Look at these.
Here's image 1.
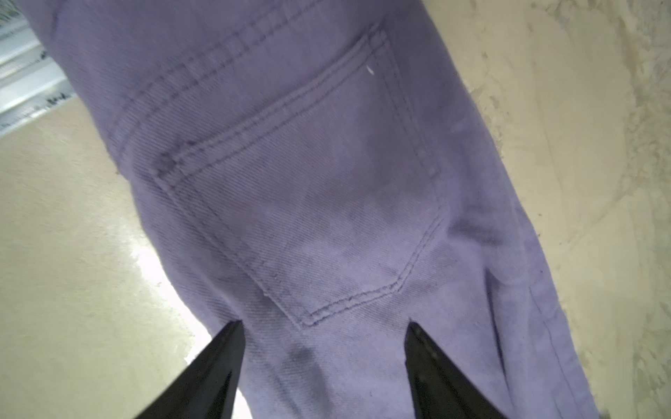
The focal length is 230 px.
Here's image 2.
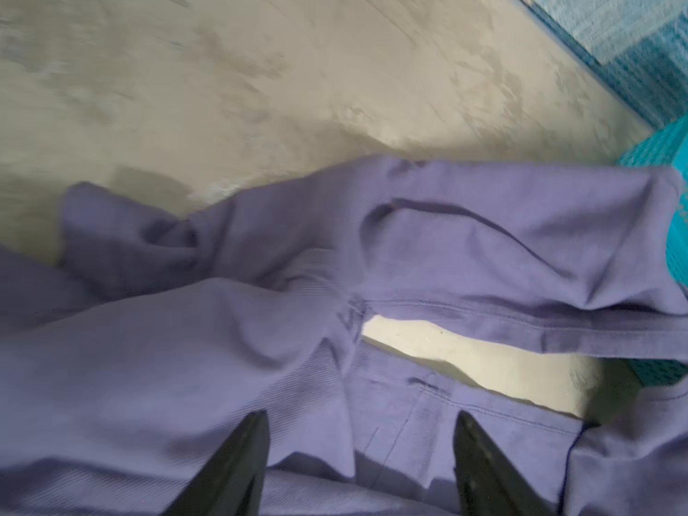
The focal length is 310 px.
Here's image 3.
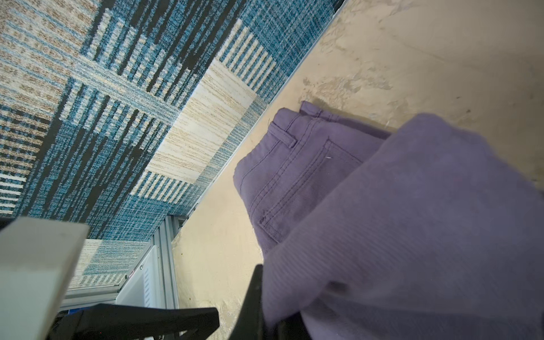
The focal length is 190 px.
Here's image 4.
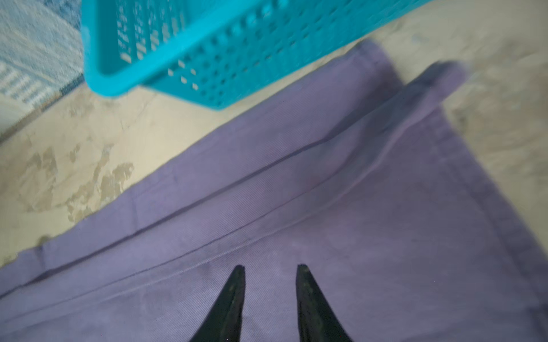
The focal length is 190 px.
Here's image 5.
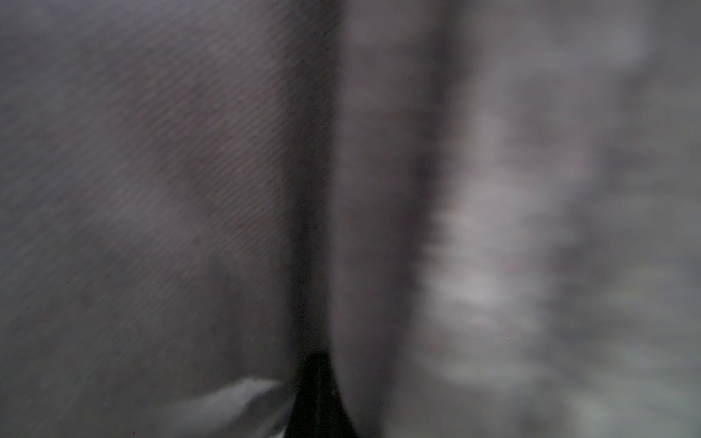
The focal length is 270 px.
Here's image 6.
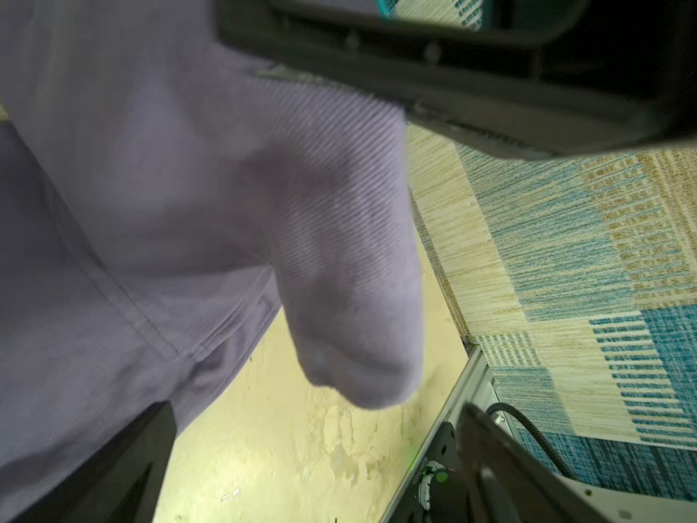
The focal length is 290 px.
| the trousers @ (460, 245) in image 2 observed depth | 0.26 m. |
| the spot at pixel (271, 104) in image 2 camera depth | 0.26 m. |
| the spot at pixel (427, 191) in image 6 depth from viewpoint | 0.65 m. |
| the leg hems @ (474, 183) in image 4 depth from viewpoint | 0.14 m. |
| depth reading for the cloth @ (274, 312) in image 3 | 0.07 m. |
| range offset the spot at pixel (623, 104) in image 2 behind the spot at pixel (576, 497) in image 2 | 0.12 m. |
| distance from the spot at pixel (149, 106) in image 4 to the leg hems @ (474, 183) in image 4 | 0.35 m. |
